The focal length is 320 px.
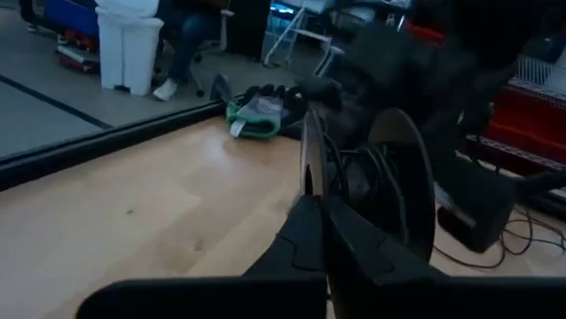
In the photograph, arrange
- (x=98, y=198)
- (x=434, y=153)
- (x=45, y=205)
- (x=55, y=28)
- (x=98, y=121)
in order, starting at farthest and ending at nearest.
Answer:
(x=55, y=28) > (x=98, y=121) > (x=98, y=198) > (x=45, y=205) > (x=434, y=153)

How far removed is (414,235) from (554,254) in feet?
1.369

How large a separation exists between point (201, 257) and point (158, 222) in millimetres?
53

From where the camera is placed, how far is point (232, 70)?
12.057 ft

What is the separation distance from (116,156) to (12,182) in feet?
0.313

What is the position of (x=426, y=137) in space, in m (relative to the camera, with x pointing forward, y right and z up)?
(0.215, 0.099, 0.015)

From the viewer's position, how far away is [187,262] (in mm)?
247

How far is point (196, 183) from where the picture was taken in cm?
34.5

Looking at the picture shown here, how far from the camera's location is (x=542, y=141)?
1514mm

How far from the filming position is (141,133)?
0.391 meters

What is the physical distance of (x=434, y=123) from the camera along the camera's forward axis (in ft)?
0.706

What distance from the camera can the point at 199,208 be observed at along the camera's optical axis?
308 millimetres

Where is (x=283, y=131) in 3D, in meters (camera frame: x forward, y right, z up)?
(0.518, 0.001, 0.046)

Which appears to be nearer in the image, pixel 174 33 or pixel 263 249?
pixel 263 249

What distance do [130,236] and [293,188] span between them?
18.4cm

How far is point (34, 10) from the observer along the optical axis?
10.610 ft

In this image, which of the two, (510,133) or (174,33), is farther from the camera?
(174,33)

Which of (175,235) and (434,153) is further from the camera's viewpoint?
(175,235)

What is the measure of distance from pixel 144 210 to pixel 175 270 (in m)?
0.076

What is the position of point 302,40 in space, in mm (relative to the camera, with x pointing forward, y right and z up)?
(4794, 294, 1800)

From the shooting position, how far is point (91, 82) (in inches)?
103.52

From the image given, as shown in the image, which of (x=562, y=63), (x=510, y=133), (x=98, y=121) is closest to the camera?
(x=510, y=133)

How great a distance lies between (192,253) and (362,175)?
0.172m
